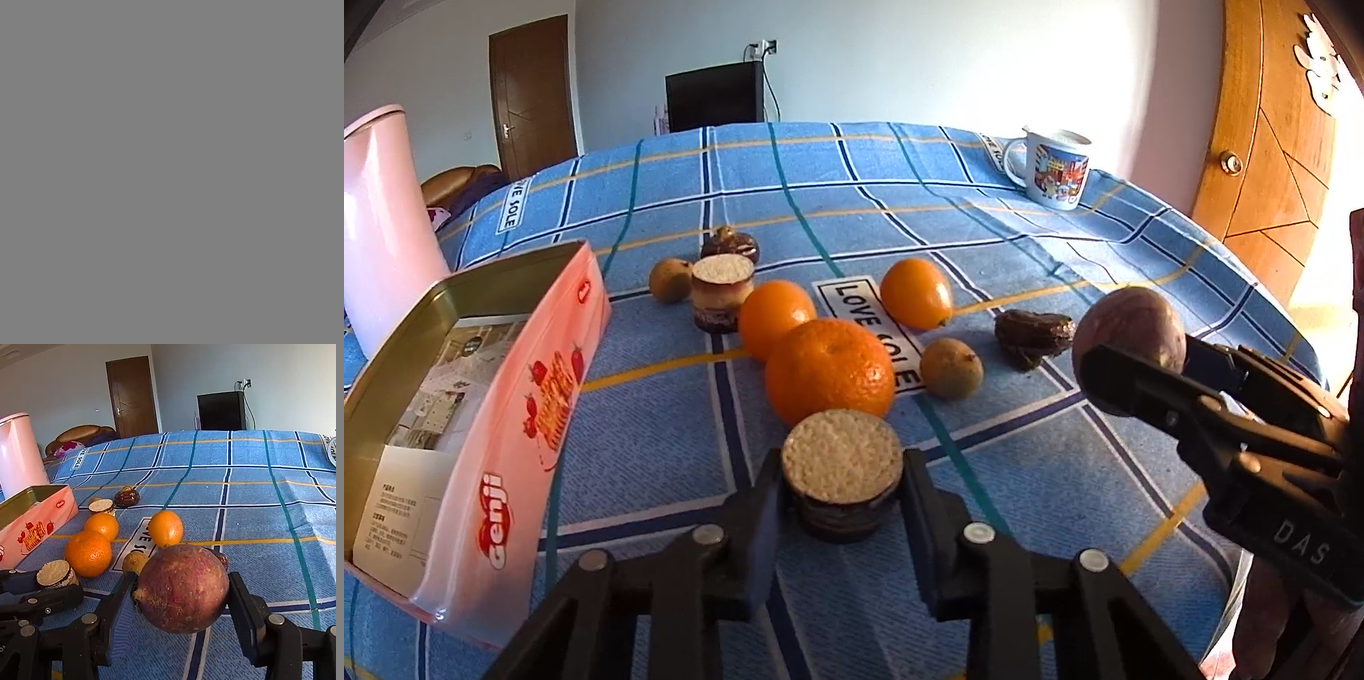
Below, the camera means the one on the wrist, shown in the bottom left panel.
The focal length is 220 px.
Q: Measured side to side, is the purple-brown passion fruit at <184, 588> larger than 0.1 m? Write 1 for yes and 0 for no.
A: 0
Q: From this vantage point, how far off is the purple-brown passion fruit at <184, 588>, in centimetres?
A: 9.2
